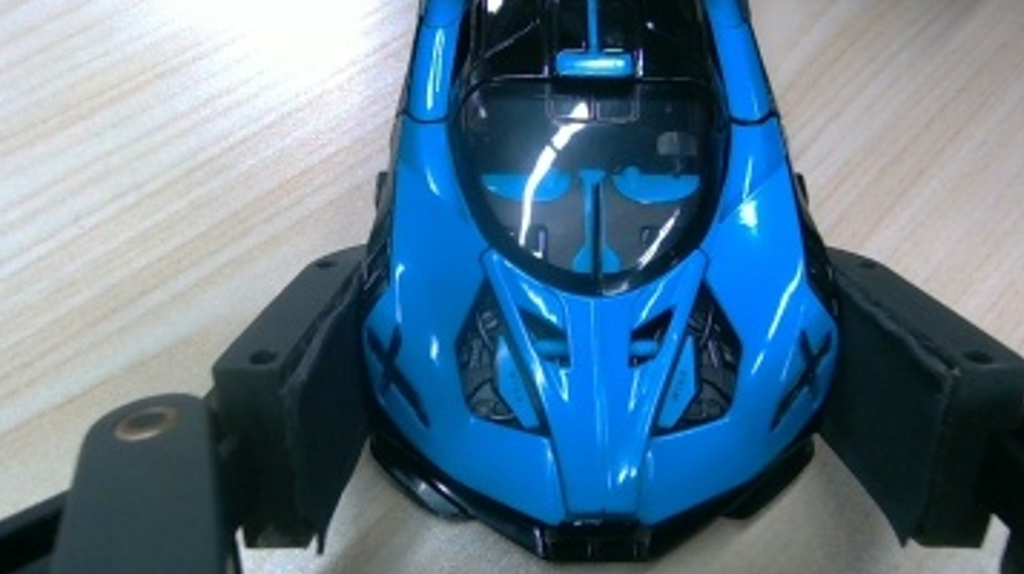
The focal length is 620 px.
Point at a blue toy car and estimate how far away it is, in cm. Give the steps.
Location: (598, 305)
Edges: (374, 231), (816, 231)
Size in pixels = 816 - 374 = 442 px
True size ~ 5.9 cm
Depth = focal length * true size / size in pixels = 620 * 5.9 / 442 = 8.3 cm
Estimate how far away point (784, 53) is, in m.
0.144
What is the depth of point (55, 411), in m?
0.101
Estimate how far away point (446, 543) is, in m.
0.092
